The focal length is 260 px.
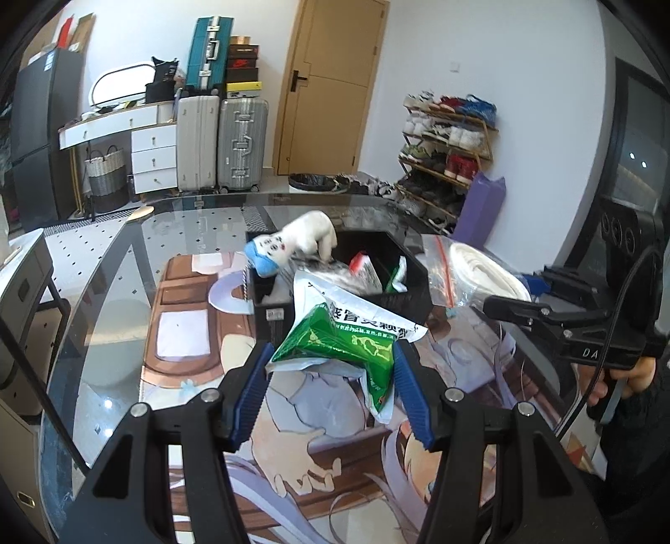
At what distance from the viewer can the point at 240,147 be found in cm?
154.4

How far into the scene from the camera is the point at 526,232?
4.006 ft

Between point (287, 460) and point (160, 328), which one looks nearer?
point (287, 460)

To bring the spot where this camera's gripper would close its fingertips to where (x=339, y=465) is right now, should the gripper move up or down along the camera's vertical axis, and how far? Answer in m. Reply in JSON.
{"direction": "down", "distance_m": 0.101}

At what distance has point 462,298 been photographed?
6.61 inches

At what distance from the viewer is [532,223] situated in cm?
117.0

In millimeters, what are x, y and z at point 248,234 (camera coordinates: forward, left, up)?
(253, 88, 46)

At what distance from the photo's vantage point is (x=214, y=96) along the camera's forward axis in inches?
49.52

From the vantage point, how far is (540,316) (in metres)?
0.132

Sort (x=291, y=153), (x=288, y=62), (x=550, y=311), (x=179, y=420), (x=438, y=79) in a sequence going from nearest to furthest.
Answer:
(x=179, y=420), (x=550, y=311), (x=438, y=79), (x=288, y=62), (x=291, y=153)

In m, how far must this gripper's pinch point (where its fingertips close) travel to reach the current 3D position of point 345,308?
0.021

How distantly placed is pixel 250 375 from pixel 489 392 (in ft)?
0.823

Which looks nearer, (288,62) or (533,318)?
(533,318)

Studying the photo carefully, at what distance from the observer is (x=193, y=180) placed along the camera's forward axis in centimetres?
154.5

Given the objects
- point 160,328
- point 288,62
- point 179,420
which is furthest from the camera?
point 288,62

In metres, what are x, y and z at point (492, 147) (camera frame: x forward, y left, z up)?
(1.276, -1.025, 0.850)

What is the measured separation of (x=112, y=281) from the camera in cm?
25.5

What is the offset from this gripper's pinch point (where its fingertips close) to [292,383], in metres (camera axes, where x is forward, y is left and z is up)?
(0.074, 0.035, -0.055)

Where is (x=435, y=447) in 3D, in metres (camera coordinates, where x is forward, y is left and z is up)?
(0.060, -0.030, -0.051)

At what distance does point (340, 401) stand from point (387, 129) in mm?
2485

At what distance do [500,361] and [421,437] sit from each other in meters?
0.265

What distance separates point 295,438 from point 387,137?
2498mm

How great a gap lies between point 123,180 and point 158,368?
1980mm

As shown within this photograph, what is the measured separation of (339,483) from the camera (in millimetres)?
139

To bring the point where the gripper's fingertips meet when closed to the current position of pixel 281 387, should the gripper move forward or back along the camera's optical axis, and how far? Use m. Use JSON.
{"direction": "forward", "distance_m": 0.069}

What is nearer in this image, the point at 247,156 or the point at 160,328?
the point at 160,328

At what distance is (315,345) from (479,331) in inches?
11.06
